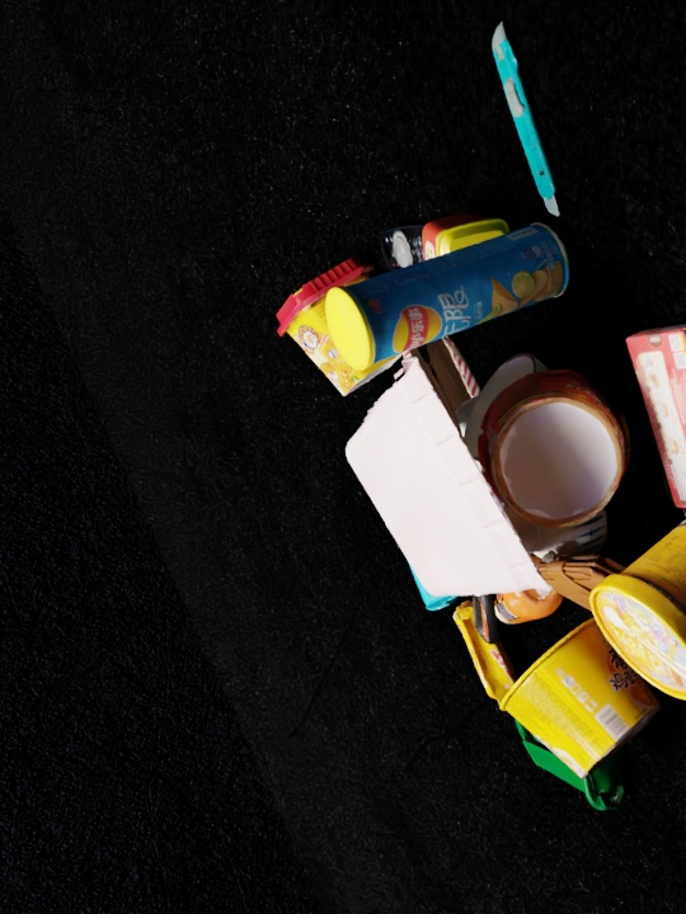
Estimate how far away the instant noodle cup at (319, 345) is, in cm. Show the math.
Opposite edges: (306, 282), (371, 380)
True size parallel to the image plane ≈ 13.8 cm
Apparent size = sqrt((371 - 306)^2 + (380 - 282)^2) = 118 px
Focal length ≈ 1170 px
Distance from the camera = focal length * true size / apparent size = 1170 * 13.8 / 118 = 136.8 cm
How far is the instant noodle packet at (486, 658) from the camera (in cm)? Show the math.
Opposite edges: (461, 603), (505, 698)
True size parallel to the image plane ≈ 12.6 cm
Apparent size = sqrt((505 - 461)^2 + (698 - 603)^2) = 105 px
Distance from the camera = focal length * true size / apparent size = 1170 * 12.6 / 105 = 140.4 cm
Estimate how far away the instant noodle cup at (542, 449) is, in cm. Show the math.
Opposite edges: (553, 369), (554, 529)
True size parallel to the image plane ≈ 13.7 cm
Apparent size = sqrt((554 - 553)^2 + (529 - 369)^2) = 160 px
Distance from the camera = focal length * true size / apparent size = 1170 * 13.7 / 160 = 100.2 cm
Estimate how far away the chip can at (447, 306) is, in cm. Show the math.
Opposite edges: (329, 337), (568, 259)
True size parallel to the image plane ≈ 21.7 cm
Apparent size = sqrt((568 - 329)^2 + (337 - 259)^2) = 251 px
Distance from the camera = focal length * true size / apparent size = 1170 * 21.7 / 251 = 101.2 cm
